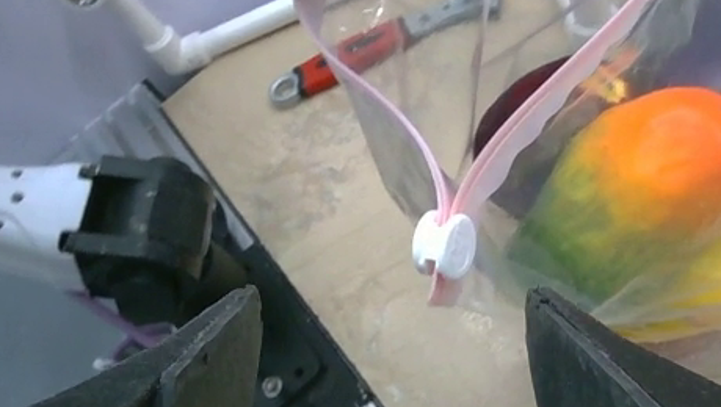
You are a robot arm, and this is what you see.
What's the camera depth reading for the orange-and-green fruit @ (659,168) (mm)? Format: JSON
=> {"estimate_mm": 213}
What depth would a depth sensor at the camera report for the red-handled wrench @ (383,44) (mm)? Format: JSON
=> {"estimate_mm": 242}
Looking at this photo, what's the depth of the surface at (192,268) (mm)? Format: JSON
=> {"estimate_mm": 400}
Say whether the surface at (518,362) is located less than 270 millimetres from the camera that shot this. Format: JSON
=> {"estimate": false}
I want to know how far the surface at (649,135) is from the camera. I need it in mm. Format: JSON
=> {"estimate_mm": 216}
